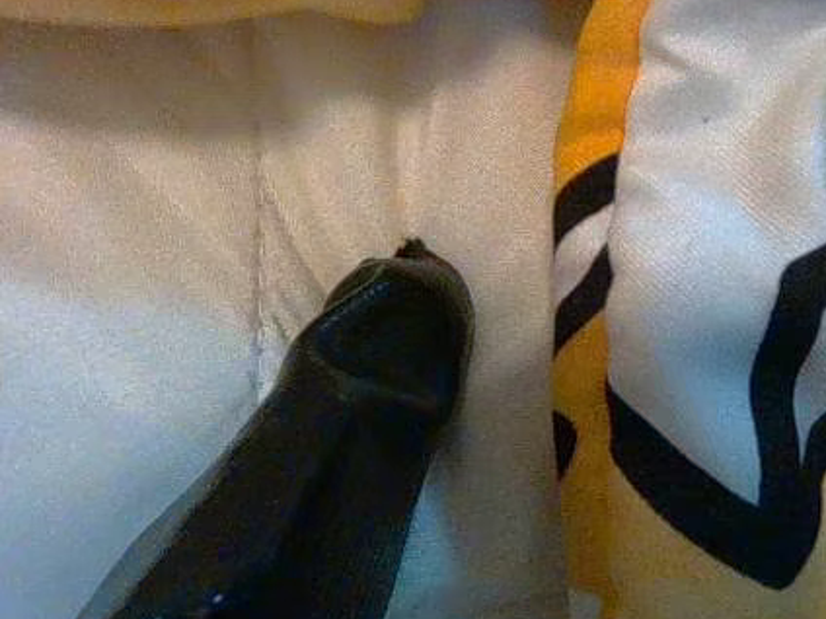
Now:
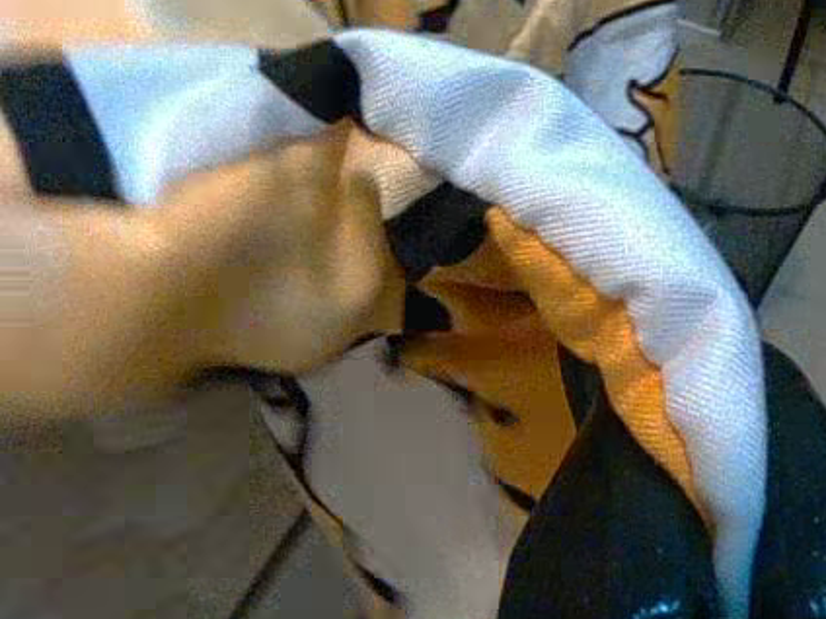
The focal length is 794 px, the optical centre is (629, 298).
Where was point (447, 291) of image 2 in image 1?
on the gripper
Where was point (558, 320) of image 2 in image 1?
moved
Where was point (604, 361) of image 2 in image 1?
moved
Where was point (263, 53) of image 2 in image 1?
moved
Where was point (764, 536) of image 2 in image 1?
on the gripper
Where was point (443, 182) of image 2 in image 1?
moved
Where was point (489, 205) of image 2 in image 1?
moved
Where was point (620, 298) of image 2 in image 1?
moved
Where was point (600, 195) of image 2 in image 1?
moved
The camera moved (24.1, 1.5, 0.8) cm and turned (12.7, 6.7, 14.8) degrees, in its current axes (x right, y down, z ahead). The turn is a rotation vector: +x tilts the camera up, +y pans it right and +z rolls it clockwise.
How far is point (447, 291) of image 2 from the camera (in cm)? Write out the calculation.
Match in image 1: it moves with the camera, so can't triangulate
Estimated depth ~ 9.8 cm
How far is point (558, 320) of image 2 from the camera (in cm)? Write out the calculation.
Match in image 1: it moved, so can't triangulate
Estimated depth ~ 7.3 cm
